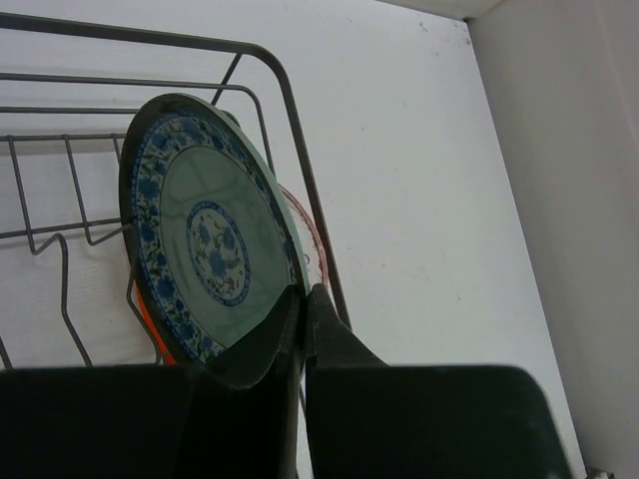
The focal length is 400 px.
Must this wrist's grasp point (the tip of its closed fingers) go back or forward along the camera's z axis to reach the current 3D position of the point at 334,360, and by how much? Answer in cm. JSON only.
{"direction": "back", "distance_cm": 7.1}

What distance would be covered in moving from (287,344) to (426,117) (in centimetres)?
48.3

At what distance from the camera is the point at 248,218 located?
166 millimetres

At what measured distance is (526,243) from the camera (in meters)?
0.636

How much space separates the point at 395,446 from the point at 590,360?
0.709m

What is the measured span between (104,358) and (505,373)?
30.1cm

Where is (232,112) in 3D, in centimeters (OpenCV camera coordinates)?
(-8.2, -11.9, 35.9)

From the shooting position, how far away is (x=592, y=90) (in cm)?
53.1

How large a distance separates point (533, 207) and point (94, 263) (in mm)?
606

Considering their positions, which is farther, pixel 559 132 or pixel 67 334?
pixel 559 132

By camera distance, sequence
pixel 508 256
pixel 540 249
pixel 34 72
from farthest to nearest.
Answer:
pixel 540 249, pixel 508 256, pixel 34 72

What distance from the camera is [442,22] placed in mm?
567

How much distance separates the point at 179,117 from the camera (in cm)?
17.0

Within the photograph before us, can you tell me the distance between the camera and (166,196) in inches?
7.68

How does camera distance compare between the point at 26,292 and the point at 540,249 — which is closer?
the point at 26,292

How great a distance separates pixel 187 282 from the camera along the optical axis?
0.659ft

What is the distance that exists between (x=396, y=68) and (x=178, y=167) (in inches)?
15.61

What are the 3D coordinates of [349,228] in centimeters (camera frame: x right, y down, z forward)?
(2.9, -1.5, 41.0)

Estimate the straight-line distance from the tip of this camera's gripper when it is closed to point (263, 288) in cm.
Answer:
2.8

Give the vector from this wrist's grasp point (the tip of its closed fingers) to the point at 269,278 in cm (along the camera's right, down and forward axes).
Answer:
(-1.7, -0.4, 1.5)

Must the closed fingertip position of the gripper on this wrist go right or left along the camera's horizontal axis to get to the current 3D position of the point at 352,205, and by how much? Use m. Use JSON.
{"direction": "right", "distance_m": 0.038}

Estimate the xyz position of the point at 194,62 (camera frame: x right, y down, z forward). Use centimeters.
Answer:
(-11.3, -16.0, 34.8)

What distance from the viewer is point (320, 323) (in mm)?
101

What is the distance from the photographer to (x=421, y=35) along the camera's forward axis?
21.07 inches

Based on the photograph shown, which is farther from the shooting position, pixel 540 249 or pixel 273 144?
pixel 540 249

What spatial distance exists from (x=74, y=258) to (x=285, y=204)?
20.8cm

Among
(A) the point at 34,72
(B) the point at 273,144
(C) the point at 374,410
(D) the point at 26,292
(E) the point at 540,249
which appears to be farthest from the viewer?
(E) the point at 540,249
